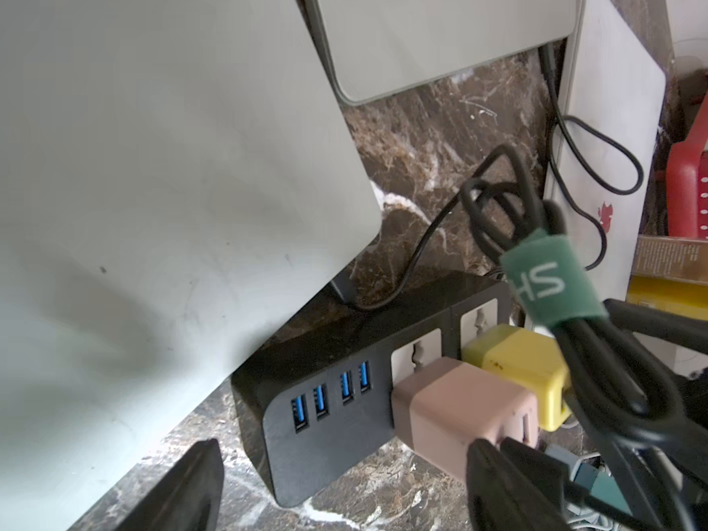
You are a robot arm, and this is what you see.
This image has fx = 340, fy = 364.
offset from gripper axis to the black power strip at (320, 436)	1 centimeter left / 3 centimeters down
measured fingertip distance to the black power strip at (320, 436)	4 centimeters
